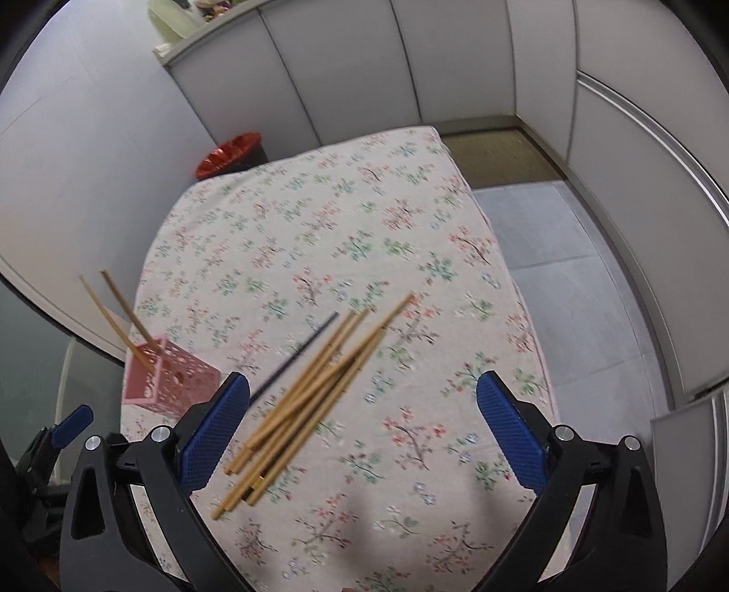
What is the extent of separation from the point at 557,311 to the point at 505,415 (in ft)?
1.912

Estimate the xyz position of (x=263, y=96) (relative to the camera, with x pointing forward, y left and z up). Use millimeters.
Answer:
(759, 359, 710)

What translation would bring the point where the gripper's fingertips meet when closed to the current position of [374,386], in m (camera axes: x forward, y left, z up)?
(0.122, -0.008, -0.046)

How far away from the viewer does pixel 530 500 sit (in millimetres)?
152

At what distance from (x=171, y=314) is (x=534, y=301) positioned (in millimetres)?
724

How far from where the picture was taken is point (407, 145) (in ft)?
1.416

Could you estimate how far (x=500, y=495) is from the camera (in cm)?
16.5

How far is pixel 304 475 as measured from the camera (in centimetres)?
22.1

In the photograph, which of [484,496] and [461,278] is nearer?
[484,496]

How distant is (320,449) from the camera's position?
23.2 centimetres

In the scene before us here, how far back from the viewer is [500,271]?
0.888ft

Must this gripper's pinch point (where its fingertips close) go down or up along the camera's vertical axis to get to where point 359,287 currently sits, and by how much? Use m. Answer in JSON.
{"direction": "up", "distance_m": 0.048}

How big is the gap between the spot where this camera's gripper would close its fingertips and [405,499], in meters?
0.147

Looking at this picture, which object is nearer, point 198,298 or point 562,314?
point 198,298

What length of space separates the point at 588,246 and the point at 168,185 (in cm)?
122.4

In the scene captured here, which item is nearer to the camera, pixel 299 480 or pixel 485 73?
pixel 299 480

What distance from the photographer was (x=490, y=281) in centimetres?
26.8

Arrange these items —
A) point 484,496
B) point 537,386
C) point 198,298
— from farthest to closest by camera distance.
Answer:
1. point 198,298
2. point 537,386
3. point 484,496

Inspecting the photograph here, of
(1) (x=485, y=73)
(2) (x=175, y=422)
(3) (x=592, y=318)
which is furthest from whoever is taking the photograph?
(1) (x=485, y=73)

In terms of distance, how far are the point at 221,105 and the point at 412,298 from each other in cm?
102.5

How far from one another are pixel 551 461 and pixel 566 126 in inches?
35.41

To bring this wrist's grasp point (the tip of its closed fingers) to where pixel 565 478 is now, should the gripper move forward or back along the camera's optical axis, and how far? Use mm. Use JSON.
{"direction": "back", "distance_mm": 85}

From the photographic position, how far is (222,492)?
0.737 ft

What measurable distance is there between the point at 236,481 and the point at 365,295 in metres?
0.254

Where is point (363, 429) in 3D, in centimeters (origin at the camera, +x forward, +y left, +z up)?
(23.2, 0.1, -11.8)

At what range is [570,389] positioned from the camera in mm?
434

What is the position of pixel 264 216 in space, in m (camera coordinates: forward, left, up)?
(0.435, 0.166, 0.134)
